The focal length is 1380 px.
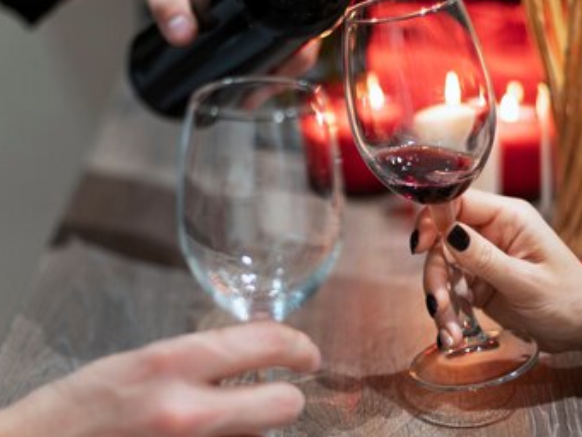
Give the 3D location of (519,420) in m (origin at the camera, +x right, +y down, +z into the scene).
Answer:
(0.16, 0.14, 0.94)

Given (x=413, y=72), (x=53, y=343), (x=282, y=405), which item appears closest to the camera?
(x=282, y=405)

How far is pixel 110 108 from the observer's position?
1.70m

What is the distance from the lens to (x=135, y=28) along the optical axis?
2197mm

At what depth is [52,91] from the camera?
2228 mm

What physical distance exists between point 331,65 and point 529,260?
584 mm

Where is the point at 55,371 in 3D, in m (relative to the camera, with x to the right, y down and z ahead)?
(-0.18, 0.12, 1.07)

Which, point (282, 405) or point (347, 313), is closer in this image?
point (282, 405)

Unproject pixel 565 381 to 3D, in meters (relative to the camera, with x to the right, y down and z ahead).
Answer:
(0.20, 0.12, 0.98)

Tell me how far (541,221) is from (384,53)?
0.17 m

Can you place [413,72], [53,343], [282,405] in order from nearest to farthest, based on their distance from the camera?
[282,405], [413,72], [53,343]

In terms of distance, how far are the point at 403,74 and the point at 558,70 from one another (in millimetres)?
271

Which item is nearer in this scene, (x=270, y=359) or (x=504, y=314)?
(x=270, y=359)

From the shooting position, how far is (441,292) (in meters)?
0.98

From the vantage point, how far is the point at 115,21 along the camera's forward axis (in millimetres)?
2188

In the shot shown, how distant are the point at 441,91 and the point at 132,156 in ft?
2.15

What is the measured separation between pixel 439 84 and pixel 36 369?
38 centimetres

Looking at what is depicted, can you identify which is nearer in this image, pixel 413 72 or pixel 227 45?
pixel 413 72

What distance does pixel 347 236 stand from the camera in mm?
1312

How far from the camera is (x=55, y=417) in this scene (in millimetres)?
793

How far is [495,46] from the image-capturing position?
1.49 meters

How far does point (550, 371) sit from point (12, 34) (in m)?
1.40

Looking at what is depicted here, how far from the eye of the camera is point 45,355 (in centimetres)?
109
